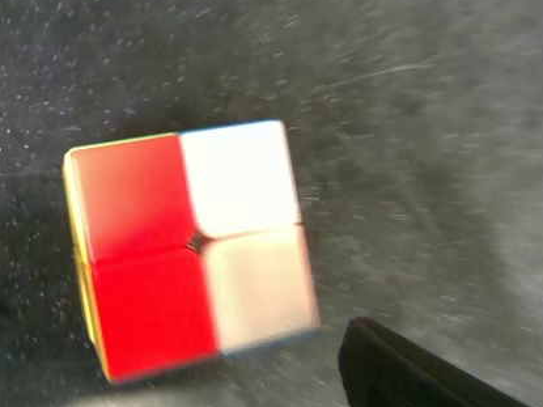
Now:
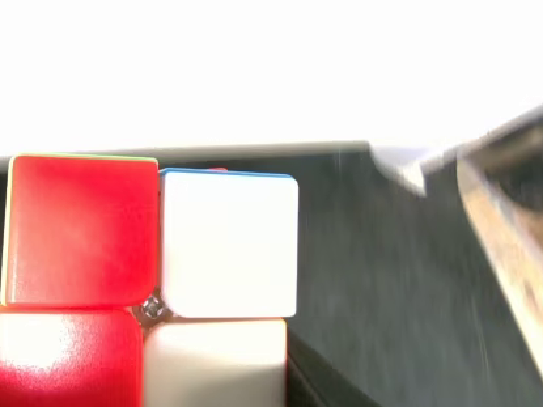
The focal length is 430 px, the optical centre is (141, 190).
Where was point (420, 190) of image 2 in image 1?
out of view
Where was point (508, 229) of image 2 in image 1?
out of view
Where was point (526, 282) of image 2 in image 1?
out of view
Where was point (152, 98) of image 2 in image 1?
out of view
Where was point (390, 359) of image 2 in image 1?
out of view
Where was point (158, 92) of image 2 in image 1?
out of view
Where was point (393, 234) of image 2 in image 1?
out of view
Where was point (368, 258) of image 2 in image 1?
out of view
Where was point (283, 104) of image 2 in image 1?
out of view
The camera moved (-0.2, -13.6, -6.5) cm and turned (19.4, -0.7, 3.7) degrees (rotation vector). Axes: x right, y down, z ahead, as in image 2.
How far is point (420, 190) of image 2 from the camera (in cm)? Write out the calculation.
In image 1: out of view, so can't triangulate
Depth by eye ~ 33.1 cm
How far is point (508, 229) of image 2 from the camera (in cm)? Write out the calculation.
In image 1: out of view, so can't triangulate
Depth by eye ~ 32.5 cm
